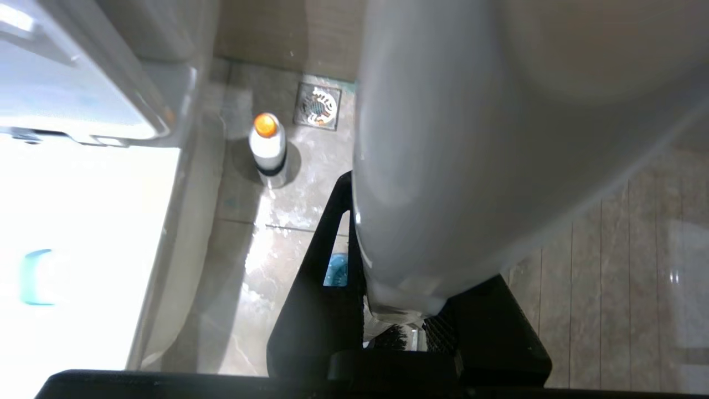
<question>i wonder if the floor drain is wider than 7 cm
True or false?</question>
<answer>true</answer>
<question>Which is at a greater distance from the camera, the white bottle at (267, 136) or the floor drain?</question>
<answer>floor drain</answer>
